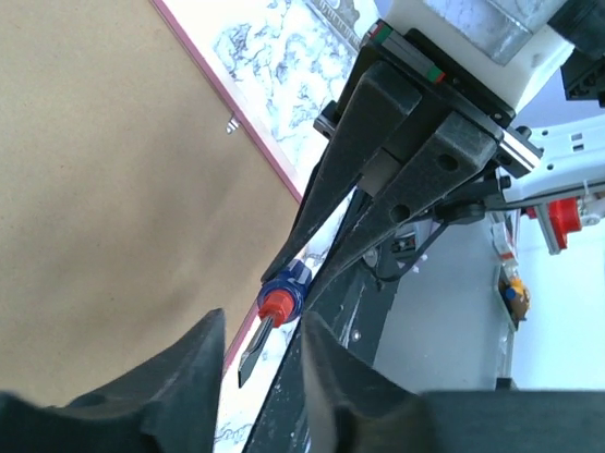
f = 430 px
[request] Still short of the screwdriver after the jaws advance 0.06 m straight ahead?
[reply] no
